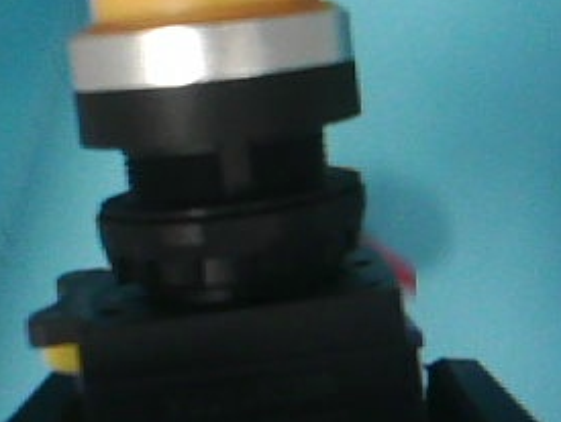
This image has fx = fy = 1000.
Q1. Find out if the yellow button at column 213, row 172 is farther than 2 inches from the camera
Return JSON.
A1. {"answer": true}

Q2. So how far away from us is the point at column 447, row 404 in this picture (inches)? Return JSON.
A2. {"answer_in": 4.1}

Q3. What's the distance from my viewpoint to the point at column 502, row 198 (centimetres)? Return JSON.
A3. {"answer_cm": 28.3}

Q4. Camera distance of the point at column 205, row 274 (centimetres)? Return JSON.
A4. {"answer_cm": 9.7}

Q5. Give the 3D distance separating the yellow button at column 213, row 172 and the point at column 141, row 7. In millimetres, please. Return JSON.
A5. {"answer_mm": 18}

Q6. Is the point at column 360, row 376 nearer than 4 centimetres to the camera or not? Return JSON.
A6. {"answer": false}

